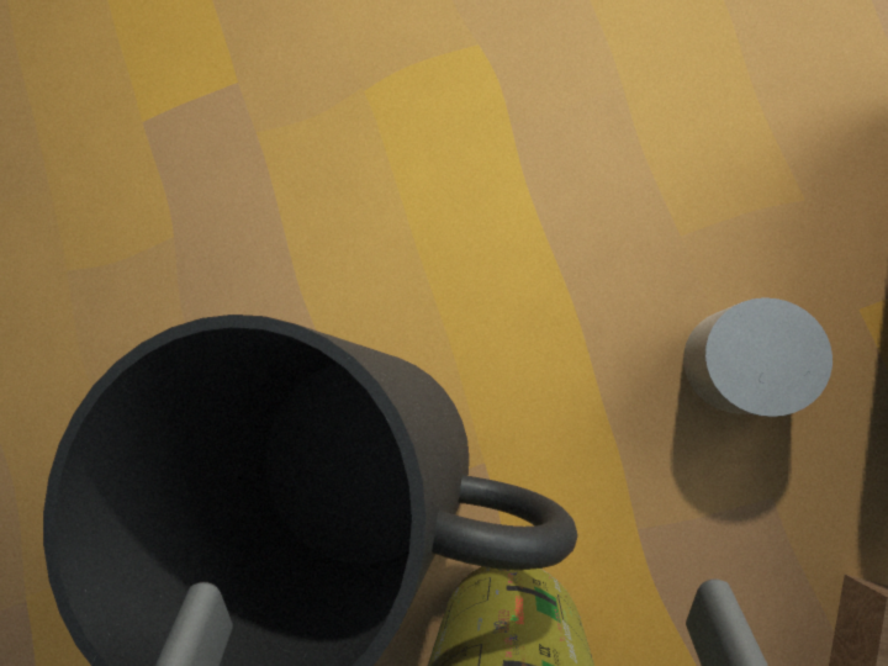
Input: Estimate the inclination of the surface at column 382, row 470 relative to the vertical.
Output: 90°
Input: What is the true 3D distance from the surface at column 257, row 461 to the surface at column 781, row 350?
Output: 20.0cm
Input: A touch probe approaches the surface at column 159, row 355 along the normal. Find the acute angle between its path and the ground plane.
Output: 0°
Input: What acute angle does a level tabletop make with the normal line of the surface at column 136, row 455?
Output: 0°
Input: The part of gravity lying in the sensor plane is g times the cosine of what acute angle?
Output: 80°
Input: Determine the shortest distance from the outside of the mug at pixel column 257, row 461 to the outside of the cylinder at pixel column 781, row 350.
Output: 7.0cm
